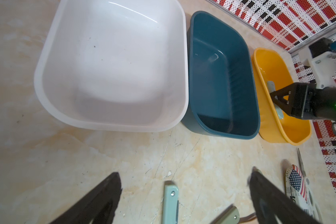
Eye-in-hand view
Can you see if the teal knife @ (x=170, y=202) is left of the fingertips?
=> yes
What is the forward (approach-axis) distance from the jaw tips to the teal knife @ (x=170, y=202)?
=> 2.1in
